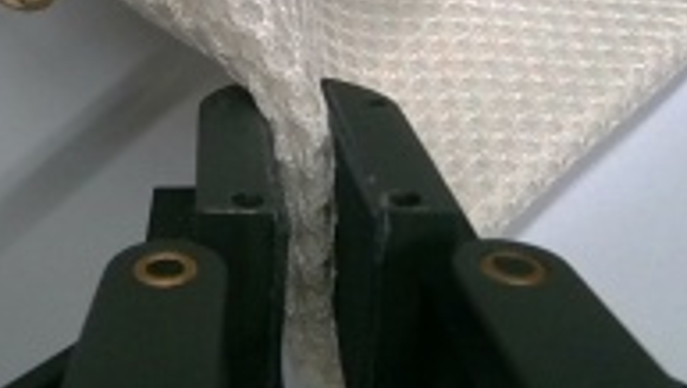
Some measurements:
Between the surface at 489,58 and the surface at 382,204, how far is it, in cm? 7.2 cm
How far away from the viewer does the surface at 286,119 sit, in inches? 3.6 in
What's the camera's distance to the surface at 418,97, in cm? 13.4 cm
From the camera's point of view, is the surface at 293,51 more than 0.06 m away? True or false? true
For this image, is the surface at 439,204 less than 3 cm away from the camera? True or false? false
